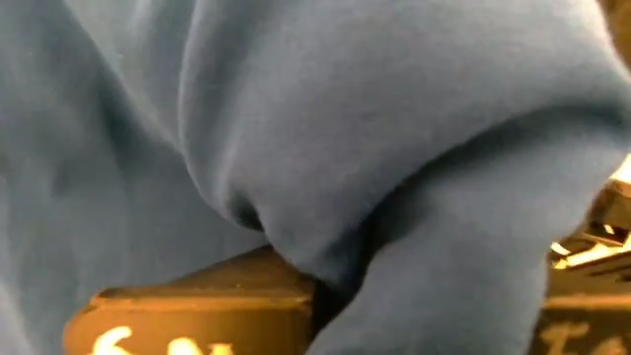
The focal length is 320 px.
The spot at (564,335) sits 4.5 cm from the camera.
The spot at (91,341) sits 4.4 cm from the camera.
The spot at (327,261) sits 6.4 cm from the camera.
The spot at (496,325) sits 4.5 cm from the camera.
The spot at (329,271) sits 6.4 cm from the camera.
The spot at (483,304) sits 4.6 cm from the camera.
